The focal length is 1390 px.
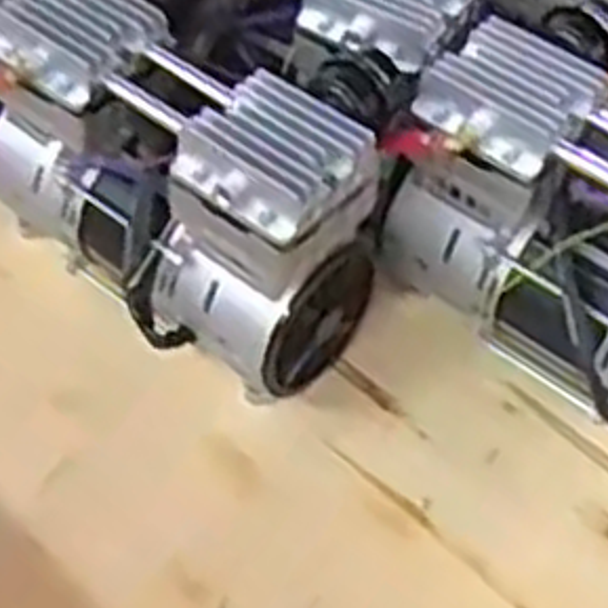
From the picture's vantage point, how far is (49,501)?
36.09 inches

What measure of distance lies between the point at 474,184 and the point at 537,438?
196mm

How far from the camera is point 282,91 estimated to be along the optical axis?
938 mm

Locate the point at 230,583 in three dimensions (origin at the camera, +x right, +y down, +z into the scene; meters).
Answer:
(-0.048, 0.182, 0.910)

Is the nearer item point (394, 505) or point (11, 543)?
point (11, 543)

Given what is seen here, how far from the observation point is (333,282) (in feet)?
3.19

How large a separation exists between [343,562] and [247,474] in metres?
0.09

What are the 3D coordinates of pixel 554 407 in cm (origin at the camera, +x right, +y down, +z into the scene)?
(18.3, 7.5, 104.3)

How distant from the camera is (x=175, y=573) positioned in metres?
0.90

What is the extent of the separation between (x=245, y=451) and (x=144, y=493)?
8.6 centimetres

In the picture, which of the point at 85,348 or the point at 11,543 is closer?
the point at 11,543

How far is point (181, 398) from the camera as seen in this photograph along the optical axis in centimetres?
100.3

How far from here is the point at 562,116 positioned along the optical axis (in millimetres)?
948

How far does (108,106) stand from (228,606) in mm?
363

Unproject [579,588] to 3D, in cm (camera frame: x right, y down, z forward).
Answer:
(18.2, 18.8, 94.7)

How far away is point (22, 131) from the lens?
1.08 meters

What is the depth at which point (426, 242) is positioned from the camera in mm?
1019

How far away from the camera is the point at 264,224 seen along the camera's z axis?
35.52 inches

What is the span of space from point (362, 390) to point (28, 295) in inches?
10.27

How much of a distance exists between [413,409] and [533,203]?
17.8 centimetres
